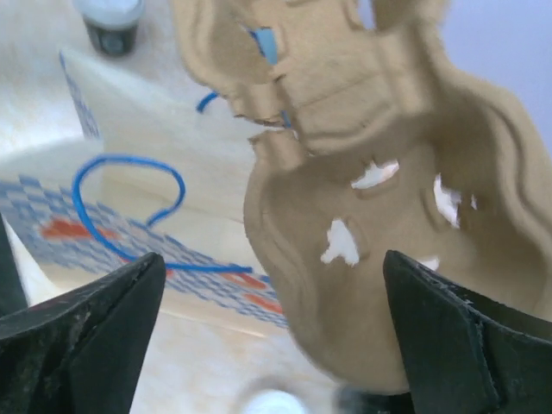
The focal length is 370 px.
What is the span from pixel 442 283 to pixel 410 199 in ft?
0.154

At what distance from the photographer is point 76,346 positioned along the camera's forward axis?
0.085 metres

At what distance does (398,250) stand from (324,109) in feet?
0.224

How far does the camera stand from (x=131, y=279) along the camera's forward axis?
116 mm

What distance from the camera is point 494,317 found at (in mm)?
83

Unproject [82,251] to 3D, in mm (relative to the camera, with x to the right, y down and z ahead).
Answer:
(-174, 40, 336)

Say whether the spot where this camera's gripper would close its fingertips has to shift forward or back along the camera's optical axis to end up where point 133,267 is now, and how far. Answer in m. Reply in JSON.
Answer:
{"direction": "back", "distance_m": 0.027}

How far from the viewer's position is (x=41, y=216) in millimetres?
279

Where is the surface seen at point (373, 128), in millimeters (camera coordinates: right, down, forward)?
(31, -25, 120)

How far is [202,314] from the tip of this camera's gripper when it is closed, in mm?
385

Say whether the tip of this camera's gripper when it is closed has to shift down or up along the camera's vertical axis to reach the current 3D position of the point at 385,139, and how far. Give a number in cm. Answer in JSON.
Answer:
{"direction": "up", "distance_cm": 4.4}

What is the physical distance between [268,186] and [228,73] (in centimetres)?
4.5

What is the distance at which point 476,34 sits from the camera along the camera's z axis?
602mm

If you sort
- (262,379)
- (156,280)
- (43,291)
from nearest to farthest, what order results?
(156,280) < (43,291) < (262,379)

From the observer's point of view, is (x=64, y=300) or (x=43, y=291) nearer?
(x=64, y=300)

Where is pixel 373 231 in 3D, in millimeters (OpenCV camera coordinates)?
(40, 10, 150)

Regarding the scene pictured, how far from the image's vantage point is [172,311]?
48.9cm

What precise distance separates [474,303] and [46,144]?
55.6 centimetres

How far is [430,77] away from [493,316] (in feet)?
0.236

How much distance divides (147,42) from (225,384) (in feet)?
1.743

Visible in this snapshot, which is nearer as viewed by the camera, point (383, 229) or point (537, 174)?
point (537, 174)

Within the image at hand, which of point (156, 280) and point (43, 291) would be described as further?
point (43, 291)

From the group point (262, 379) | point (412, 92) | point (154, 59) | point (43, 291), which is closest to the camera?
point (412, 92)

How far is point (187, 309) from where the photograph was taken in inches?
19.55

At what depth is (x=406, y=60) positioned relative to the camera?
0.116 m

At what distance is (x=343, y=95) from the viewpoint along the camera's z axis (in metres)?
0.118

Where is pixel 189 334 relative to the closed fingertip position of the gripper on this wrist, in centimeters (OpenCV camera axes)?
(-11.3, 14.5, 33.9)
